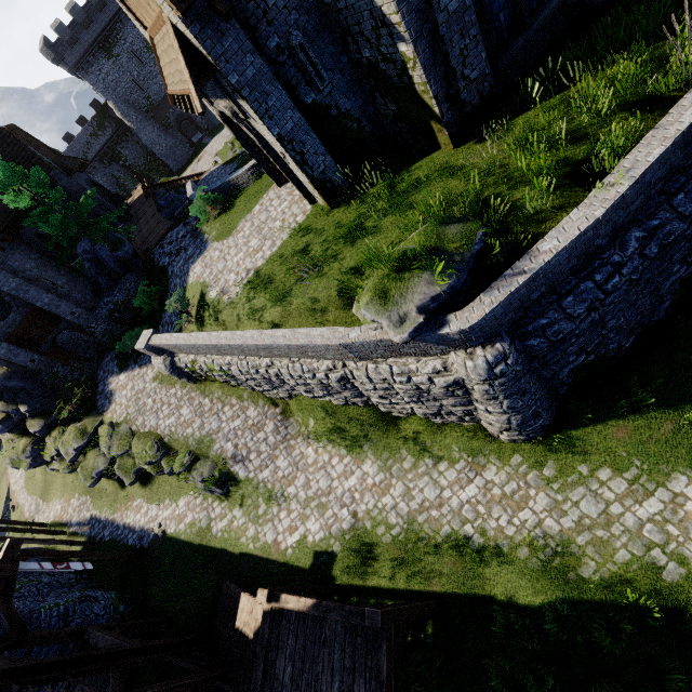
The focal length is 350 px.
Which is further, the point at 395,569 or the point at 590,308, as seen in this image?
the point at 395,569

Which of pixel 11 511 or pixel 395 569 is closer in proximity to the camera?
pixel 395 569

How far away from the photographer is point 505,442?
31.5ft

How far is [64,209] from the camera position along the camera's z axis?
66.1 feet

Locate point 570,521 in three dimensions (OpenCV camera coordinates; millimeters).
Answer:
(5446, 4265, 8398)

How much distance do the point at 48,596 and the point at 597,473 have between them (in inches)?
849

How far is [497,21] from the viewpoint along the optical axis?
8367 millimetres

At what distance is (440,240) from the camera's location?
761 centimetres

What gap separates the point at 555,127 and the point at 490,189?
1.94m

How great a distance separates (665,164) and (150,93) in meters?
57.4

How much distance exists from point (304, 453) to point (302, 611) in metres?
6.10

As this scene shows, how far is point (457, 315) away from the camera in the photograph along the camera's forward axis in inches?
282

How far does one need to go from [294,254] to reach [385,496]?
8.54m

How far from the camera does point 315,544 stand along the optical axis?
37.2ft

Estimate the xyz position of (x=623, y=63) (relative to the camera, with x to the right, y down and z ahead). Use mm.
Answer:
(6165, -6285, 7691)

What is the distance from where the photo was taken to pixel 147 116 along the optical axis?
45562 millimetres

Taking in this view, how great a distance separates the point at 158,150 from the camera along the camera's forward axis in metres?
47.6

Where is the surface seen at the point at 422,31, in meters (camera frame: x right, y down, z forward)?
(1.66, -6.86, 7.55)

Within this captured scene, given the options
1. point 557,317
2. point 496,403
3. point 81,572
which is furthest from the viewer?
point 81,572

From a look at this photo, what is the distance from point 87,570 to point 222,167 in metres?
29.2

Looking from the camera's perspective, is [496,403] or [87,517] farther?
[87,517]

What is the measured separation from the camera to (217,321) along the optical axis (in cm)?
1417

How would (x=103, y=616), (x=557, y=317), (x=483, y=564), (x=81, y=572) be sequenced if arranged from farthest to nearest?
(x=81, y=572) > (x=103, y=616) > (x=483, y=564) > (x=557, y=317)
